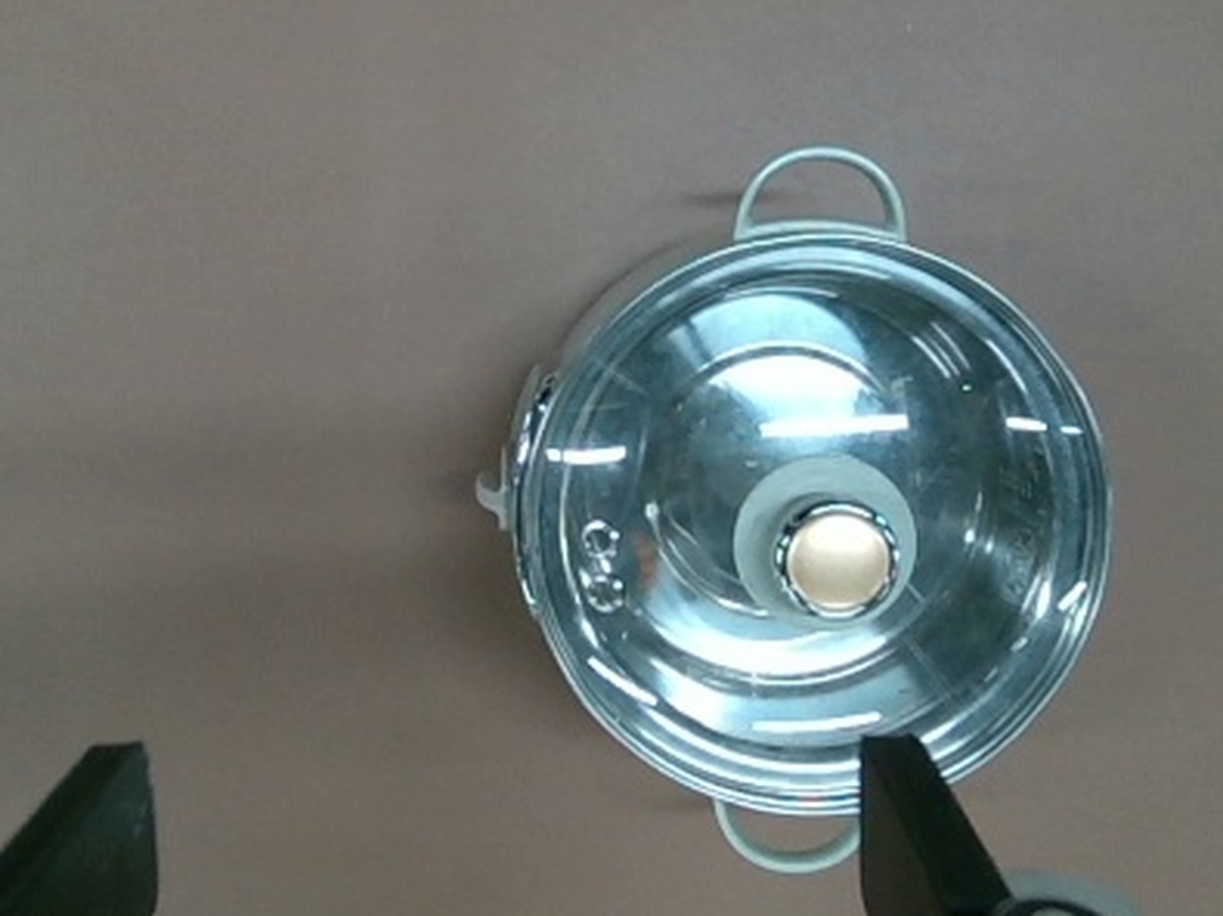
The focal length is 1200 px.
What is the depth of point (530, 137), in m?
0.615
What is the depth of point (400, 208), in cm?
61.8
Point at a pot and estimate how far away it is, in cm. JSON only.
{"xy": [797, 490], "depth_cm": 45.6}
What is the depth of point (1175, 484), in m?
0.618
